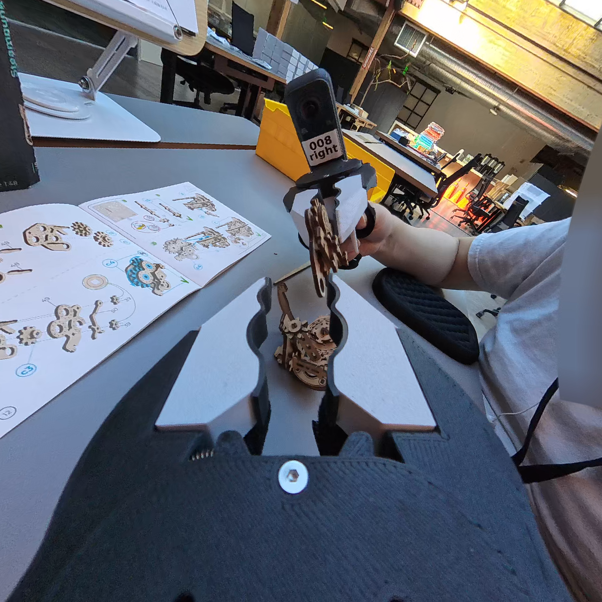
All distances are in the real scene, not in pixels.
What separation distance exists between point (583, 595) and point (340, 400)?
1.180 ft

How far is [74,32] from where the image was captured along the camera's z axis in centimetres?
304.7

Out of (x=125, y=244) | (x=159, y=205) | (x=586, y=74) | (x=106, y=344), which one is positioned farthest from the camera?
(x=586, y=74)

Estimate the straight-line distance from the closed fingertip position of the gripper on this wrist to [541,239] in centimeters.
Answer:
39.4

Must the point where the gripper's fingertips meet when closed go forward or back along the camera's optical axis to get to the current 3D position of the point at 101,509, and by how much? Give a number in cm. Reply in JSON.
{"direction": "back", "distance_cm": 10.4}

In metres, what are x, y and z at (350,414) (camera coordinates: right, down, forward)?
(0.013, 0.031, 0.069)

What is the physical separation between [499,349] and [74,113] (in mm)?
645

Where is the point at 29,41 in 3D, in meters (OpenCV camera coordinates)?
(-2.549, -2.434, 2.372)

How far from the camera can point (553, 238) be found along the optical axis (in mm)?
338

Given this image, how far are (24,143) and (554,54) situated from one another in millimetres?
7992

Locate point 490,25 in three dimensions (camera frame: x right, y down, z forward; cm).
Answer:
(368.6, -536.5, 491.9)

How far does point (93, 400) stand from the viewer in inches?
5.78

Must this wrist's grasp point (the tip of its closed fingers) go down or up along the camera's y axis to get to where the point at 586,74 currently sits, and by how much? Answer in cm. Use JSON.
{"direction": "up", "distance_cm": 413.3}

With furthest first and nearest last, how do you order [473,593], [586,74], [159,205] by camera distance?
[586,74], [159,205], [473,593]

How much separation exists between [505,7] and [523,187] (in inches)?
139.53

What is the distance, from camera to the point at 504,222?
380.7cm

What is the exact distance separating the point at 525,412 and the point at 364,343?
316mm

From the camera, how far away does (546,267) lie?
0.329 meters

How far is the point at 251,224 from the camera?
1.173ft

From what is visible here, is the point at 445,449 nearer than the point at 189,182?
Yes

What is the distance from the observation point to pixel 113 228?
0.794ft

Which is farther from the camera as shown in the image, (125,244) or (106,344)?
(125,244)

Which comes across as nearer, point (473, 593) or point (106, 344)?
point (473, 593)

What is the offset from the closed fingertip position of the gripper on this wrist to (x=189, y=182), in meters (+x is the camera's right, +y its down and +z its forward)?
(-0.160, -0.156, 0.209)

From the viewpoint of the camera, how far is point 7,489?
0.368ft

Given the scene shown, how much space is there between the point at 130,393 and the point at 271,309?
19.2 centimetres

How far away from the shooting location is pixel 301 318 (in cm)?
27.3
